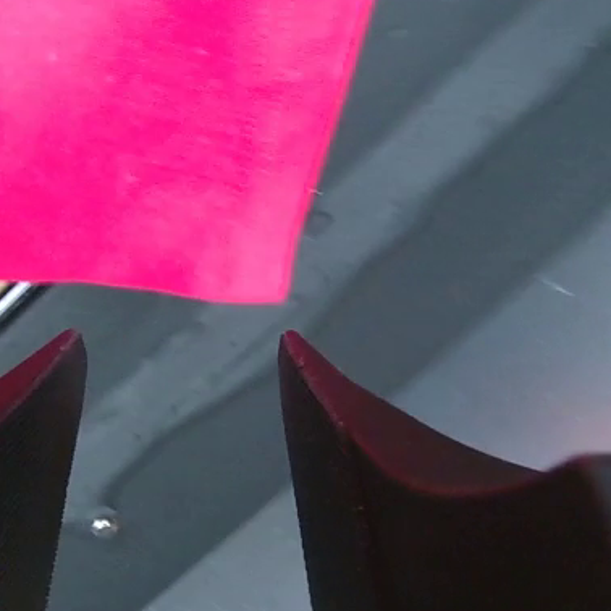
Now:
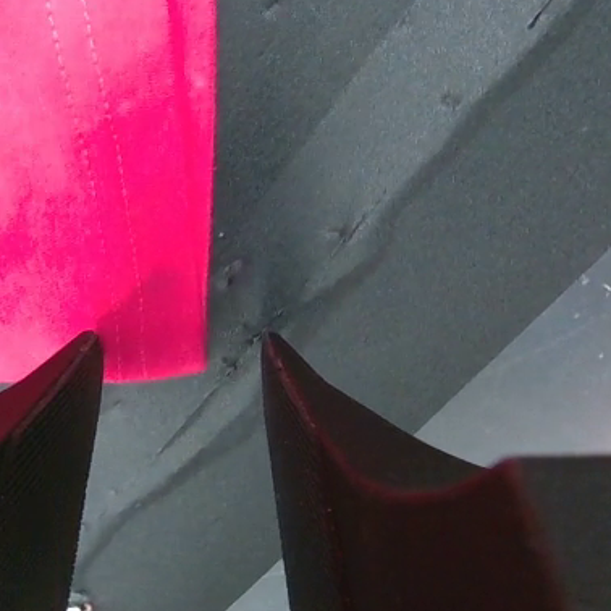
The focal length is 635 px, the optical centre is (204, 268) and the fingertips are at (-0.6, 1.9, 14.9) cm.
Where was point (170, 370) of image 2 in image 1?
[259, 297]
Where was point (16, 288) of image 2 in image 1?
[162, 204]
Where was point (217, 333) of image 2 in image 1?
[296, 273]
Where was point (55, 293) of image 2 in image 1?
[189, 214]
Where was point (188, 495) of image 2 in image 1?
[232, 419]
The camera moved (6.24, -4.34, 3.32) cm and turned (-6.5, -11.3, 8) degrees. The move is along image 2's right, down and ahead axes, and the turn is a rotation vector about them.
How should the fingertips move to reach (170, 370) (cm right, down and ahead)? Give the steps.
Match in image 1: (259, 297)
Lens distortion: small
Without the rotation = (259, 297) rotated by (6.5, 11.3, -8) degrees = (388, 207)
Disparity in x = 388 - 170 = 218 px
Pixels from centre = 388 - 204 = 184 px
Depth = (focal length * move right - pixels from centre * move ahead) / disparity = (635 * 6.24 - 184 * 3.32) / 218 = (3962.4 - 610.88) / 218 = 3351.52 / 218 = 15.4 cm
Right of the camera = (x - centre x) * depth / focal length = (170 - 204) * 15.4 / 635 = -0.8 cm
Down from the camera = (y - centre y) * depth / focal length = (370 - 268) * 15.4 / 635 = 2.5 cm
Offset = (right, down, depth) - fingertips = (-0.8, 2.5, 15.4) - (-0.6, 1.9, 14.9) = (-0.2, 0.6, 0.5) cm
Is that point where the fingertips would close? yes
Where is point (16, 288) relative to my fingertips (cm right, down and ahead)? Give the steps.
Match in image 1: (162, 204)
Lens distortion: small
Without the rotation = (162, 204) rotated by (6.5, 11.3, -8) degrees = (274, 127)
Disparity in x = 274 - 16 = 258 px
Pixels from centre = 274 - 204 = 70 px
Depth = (focal length * move right - pixels from centre * move ahead) / disparity = (635 * 6.24 - 70 * 3.32) / 258 = (3962.4 - 232.4) / 258 = 3730 / 258 = 14.5 cm
Right of the camera = (x - centre x) * depth / focal length = (16 - 204) * 14.5 / 635 = -4.3 cm
Down from the camera = (y - centre y) * depth / focal length = (288 - 268) * 14.5 / 635 = 0.5 cm
Offset = (right, down, depth) - fingertips = (-4.3, 0.5, 14.5) - (-0.6, 1.9, 14.9) = (-3.7, -1.4, -0.4) cm
Is that point where the fingertips would close? maybe
